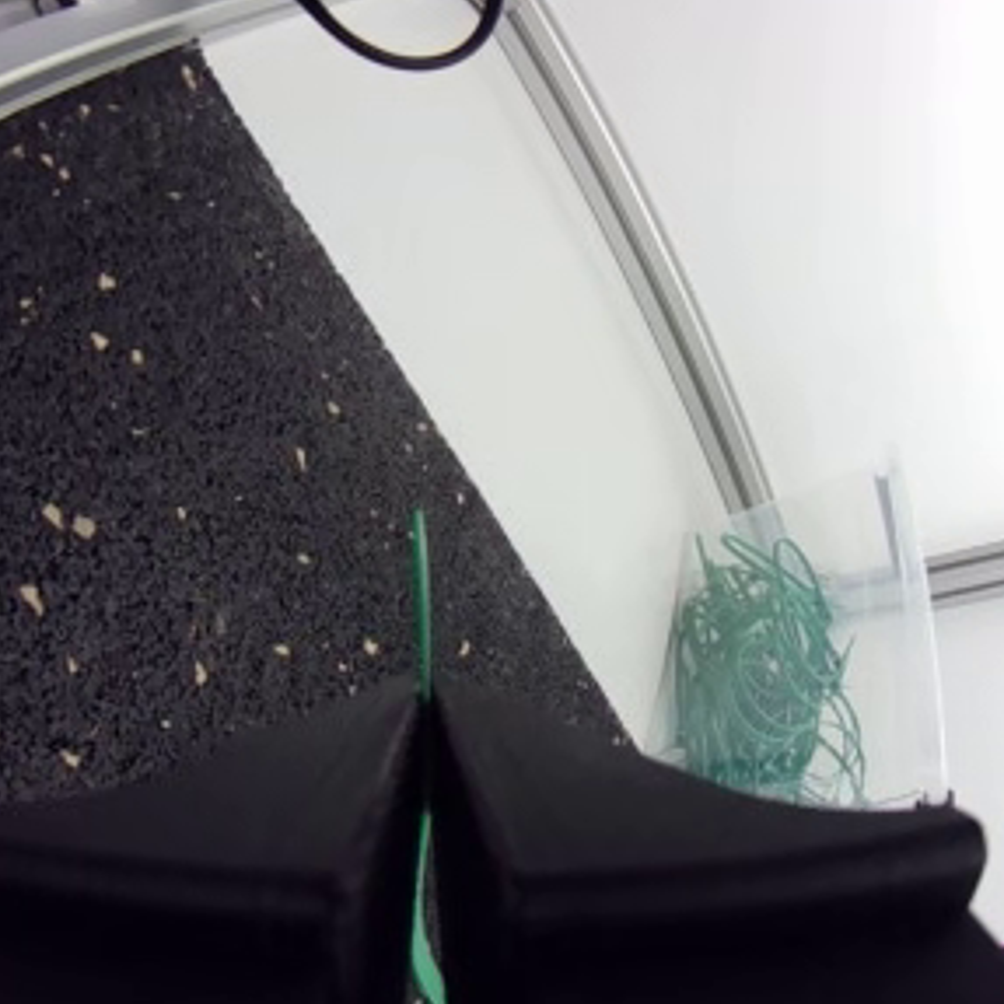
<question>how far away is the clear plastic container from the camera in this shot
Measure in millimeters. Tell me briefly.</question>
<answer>Relative to the camera, the clear plastic container sits at a depth of 423 mm.</answer>
